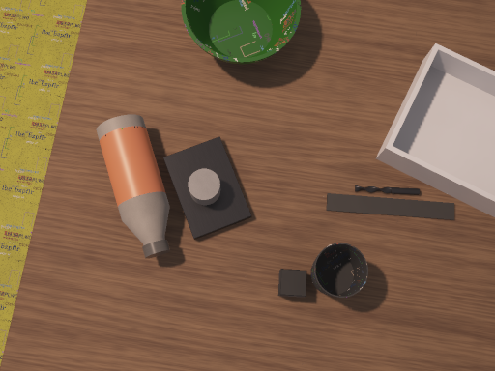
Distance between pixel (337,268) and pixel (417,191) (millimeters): 137 mm
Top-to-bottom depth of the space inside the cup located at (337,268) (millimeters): 56 mm
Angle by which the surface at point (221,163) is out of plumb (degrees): 90°
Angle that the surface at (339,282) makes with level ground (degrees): 0°
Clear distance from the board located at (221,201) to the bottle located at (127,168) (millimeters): 12 mm
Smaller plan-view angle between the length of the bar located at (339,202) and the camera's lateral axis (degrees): 4°
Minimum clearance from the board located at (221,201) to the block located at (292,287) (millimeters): 72 mm
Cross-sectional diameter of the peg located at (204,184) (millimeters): 37 mm
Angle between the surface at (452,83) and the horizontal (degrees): 1°
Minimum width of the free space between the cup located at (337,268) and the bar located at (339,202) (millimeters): 50 mm
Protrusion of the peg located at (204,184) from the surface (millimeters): 32 mm
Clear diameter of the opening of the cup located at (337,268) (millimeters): 57 mm
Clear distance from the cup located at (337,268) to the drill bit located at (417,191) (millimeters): 78 mm
